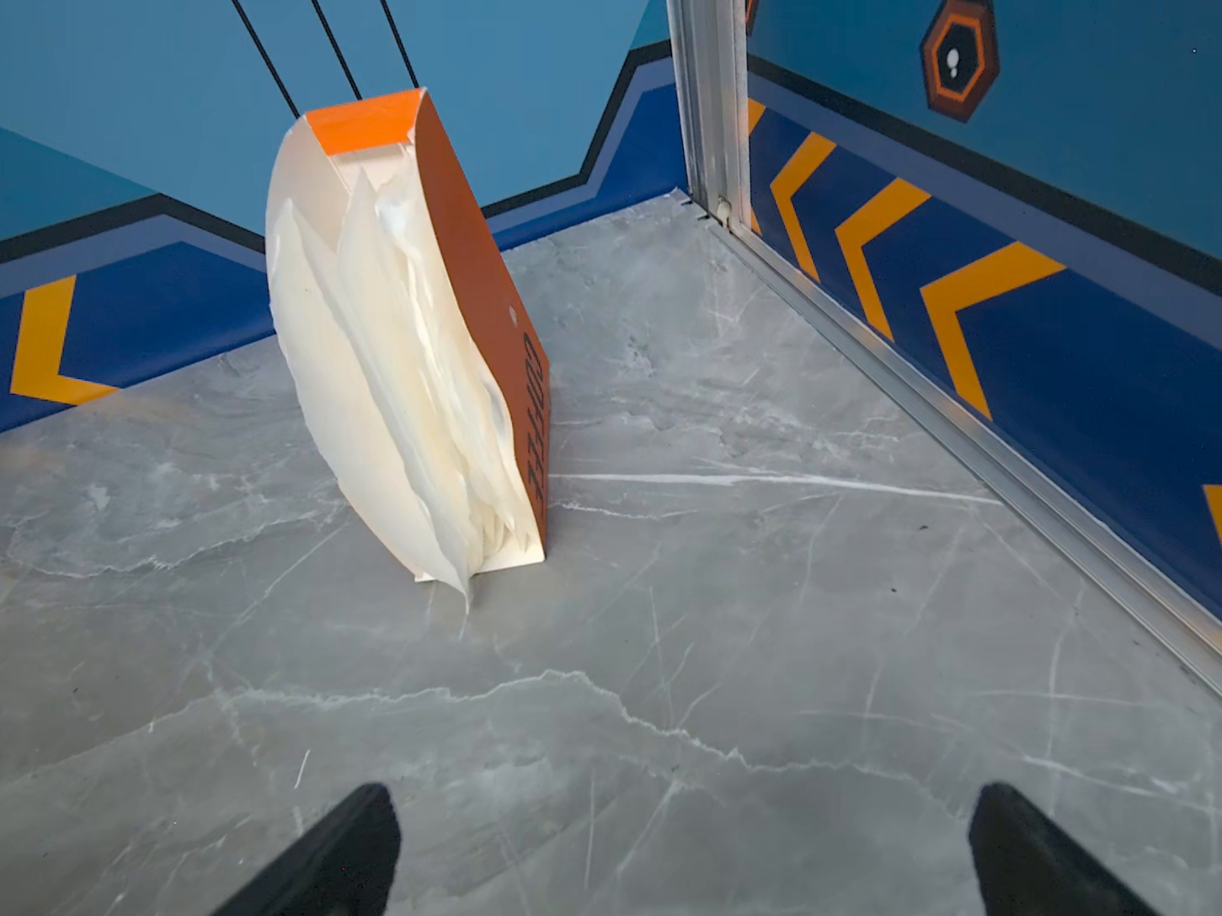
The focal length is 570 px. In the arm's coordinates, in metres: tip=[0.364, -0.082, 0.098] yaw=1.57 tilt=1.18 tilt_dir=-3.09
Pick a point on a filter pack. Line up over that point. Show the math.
Filter pack: pixel (411, 367)
Spot straight below the gripper: (725, 893)
Gap right in the picture ≈ -0.093 m
Gap up in the picture ≈ 0.130 m
Picture right, in the arm's axes = (cos(yaw), sin(yaw)) = (cos(1.57), sin(1.57)) = (0.001, 1.000)
Picture up, in the arm's axes = (-sin(yaw), cos(yaw)) = (-1.000, 0.001)
Move = gap right * picture right + gap up * picture up = -0.093 * (0.001, 1.000) + 0.130 * (-1.000, 0.001) = (-0.130, -0.093) m
Goal = tip + move = (0.364, -0.082) + (-0.130, -0.093) = (0.234, -0.175) m
Distance to move = sqrt((-0.130)^2 + (-0.093)^2) = 0.160 m
Lined up before moving (within 0.02 m)? 0.160 >= 0.02, so no
